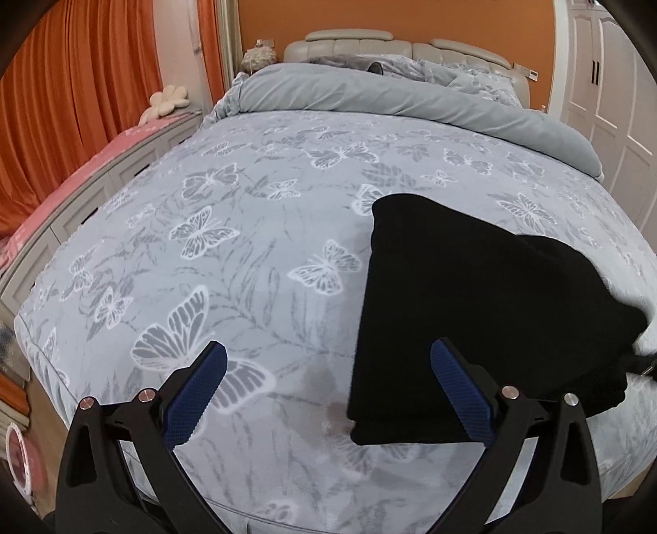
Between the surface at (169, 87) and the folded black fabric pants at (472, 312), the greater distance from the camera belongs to the surface at (169, 87).
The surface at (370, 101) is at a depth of 79 centimeters.
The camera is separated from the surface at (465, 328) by 15 centimeters.
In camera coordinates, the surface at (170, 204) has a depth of 39 centimeters.
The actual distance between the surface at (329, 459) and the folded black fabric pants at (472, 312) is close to 15 centimeters.
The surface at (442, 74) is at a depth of 93 centimeters.
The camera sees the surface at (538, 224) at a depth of 32 centimeters.
